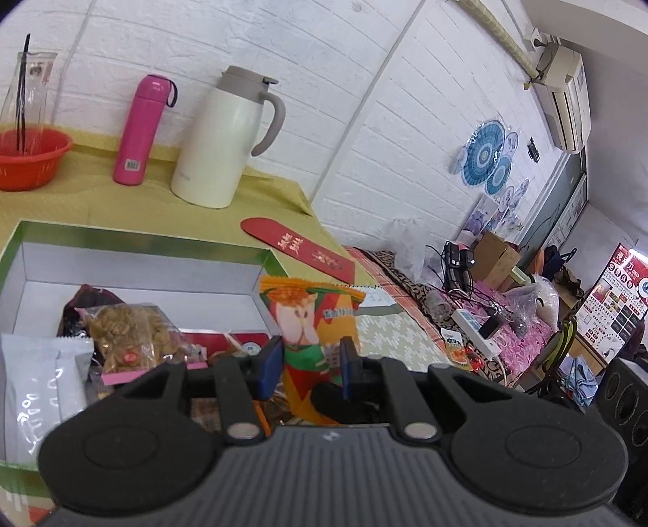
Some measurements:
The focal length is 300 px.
Q1. which is deeper the spot at (105, 211) or the cream jug at pixel (220, 137)
A1. The more distant is the cream jug at pixel (220, 137).

Q2. Of the desk at pixel (202, 219) and the dark packet at pixel (93, 298), which lies nearer to the camera?
A2. The dark packet, by the look of it.

Q3. For my depth test, please say which of the orange pack at pixel (312, 324) and the pink flask at pixel (139, 129) is the farther object.
A3. It's the pink flask.

Q4. farther from camera: the spot at (432, 91) or the spot at (472, 165)?
A4. The spot at (472, 165) lies farther out.

Q5. Of the two, the spot at (245, 133) and the spot at (509, 256), which is closest to the camera?
A5. The nearer one is the spot at (245, 133).

